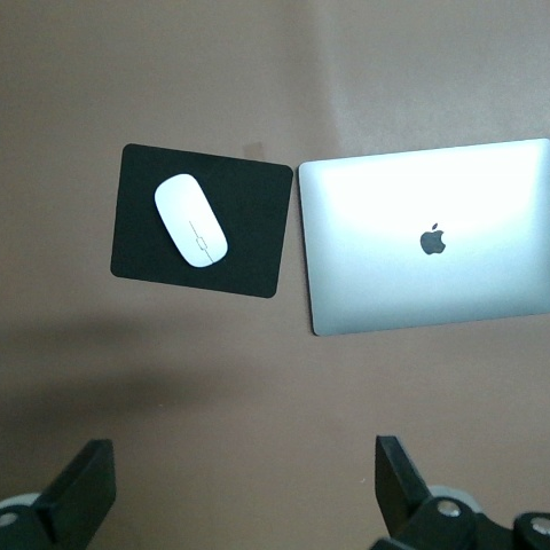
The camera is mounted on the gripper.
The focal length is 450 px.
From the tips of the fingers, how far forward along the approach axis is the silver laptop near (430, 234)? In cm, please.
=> That'd be 38.0 cm.
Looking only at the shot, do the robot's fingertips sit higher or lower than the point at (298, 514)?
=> The robot's fingertips are higher in the shot.
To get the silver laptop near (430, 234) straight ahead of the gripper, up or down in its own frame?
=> The gripper should go up.
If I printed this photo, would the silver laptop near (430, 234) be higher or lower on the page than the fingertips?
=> The silver laptop near (430, 234) is higher in the photo.
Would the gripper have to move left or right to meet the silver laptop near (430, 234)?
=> right
